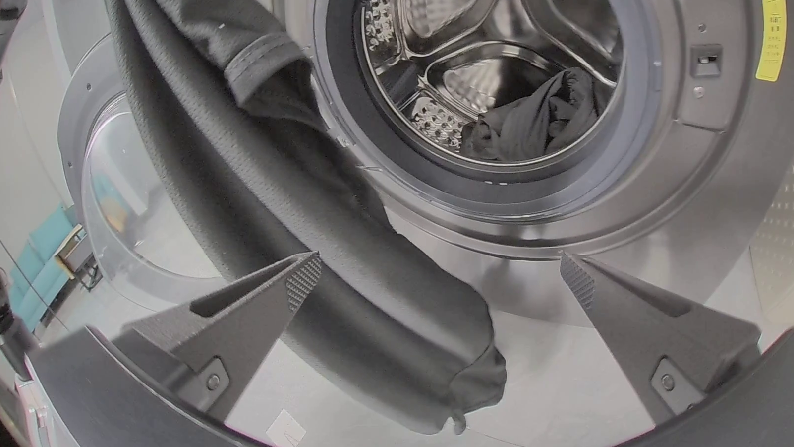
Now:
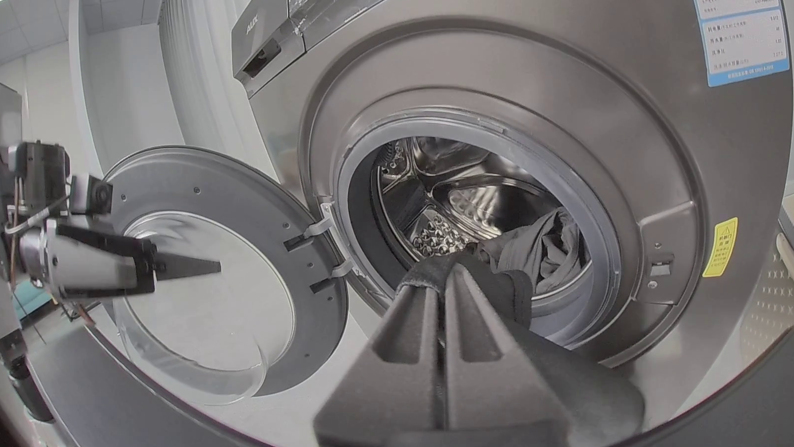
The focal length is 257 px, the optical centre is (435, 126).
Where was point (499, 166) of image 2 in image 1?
[496, 33]
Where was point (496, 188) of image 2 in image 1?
[494, 63]
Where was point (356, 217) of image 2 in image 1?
[338, 66]
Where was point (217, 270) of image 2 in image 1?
hidden
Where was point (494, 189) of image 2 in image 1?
[492, 66]
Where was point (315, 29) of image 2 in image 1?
out of view
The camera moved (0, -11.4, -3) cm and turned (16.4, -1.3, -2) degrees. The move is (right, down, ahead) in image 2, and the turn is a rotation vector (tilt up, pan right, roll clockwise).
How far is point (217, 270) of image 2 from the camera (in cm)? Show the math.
Match in image 1: hidden, so can't triangulate
Depth ≈ 26.1 cm
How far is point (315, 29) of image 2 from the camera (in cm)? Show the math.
Match in image 1: out of view, so can't triangulate
Depth ≈ 23.3 cm
